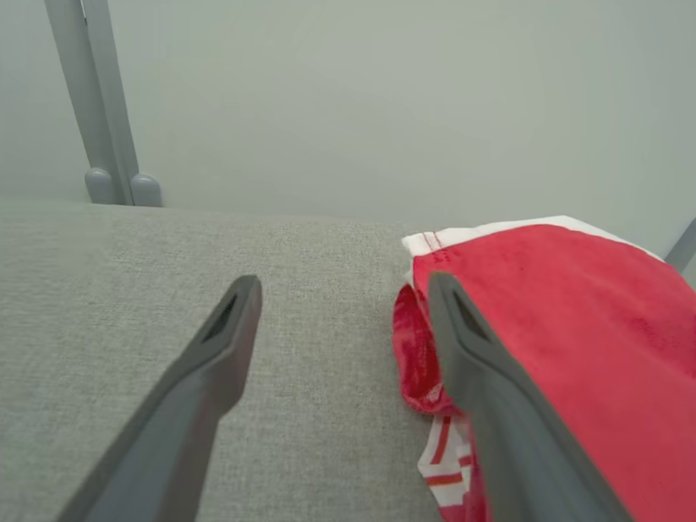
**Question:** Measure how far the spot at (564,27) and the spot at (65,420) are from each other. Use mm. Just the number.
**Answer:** 636

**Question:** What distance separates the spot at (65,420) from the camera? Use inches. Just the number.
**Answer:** 6.9

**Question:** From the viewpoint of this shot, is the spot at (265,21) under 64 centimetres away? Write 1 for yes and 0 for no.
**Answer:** 1

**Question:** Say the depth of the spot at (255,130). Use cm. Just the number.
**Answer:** 57.4

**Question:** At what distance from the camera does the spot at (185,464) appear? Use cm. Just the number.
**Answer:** 6.6

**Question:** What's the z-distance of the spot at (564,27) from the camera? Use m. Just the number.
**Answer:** 0.521

